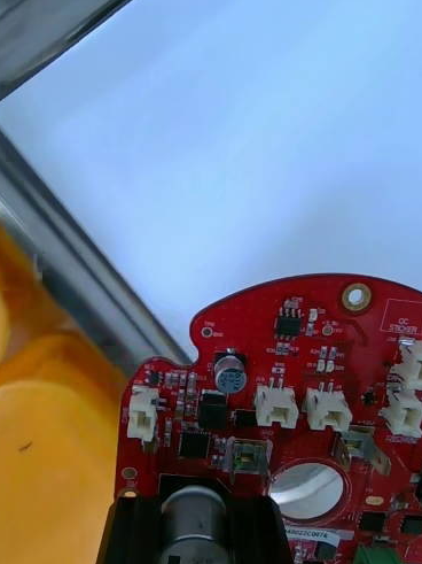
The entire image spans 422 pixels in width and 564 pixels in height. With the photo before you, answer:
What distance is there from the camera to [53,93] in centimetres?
19.1

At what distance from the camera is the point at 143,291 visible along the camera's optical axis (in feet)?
0.715

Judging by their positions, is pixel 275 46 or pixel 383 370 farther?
pixel 275 46

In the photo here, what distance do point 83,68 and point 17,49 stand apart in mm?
27

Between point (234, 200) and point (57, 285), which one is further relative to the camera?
point (234, 200)

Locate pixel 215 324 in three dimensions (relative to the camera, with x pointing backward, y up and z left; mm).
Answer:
(-102, -10, -1)

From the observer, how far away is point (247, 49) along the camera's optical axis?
0.661 ft

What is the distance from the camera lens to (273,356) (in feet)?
0.345

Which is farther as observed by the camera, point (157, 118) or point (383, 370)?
point (157, 118)

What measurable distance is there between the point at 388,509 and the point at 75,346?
15.2 cm

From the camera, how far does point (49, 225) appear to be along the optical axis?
0.195 metres

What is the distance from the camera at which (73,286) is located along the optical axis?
0.195 metres

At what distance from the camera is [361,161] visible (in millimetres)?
222

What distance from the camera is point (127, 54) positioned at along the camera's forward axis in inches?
7.60

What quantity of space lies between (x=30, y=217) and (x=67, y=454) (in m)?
0.126

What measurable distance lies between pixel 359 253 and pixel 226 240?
70 millimetres

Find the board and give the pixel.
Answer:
(312, 424)

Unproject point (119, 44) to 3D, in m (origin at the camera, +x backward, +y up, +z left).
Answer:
(-0.192, 0.100, 0.039)
